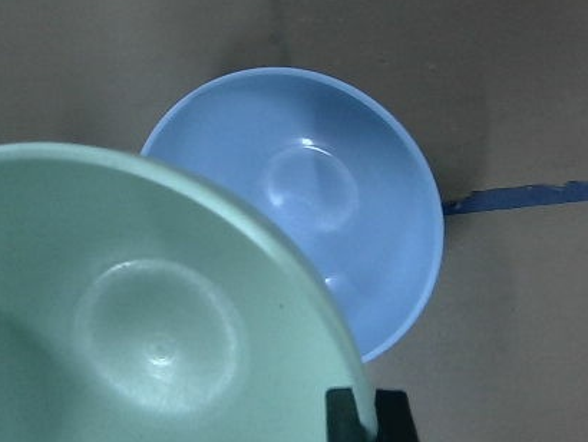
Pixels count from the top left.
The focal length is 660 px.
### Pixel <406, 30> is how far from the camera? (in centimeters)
29.5 centimeters from the camera.

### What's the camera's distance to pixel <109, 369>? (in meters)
It's roughly 0.209 meters from the lens.

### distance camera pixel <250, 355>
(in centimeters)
About 19.4 centimeters.

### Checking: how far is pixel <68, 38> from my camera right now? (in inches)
Estimated at 13.1 inches.

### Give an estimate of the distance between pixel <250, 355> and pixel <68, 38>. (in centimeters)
Just about 21.6 centimeters.

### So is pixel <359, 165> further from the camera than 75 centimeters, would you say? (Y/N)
N.

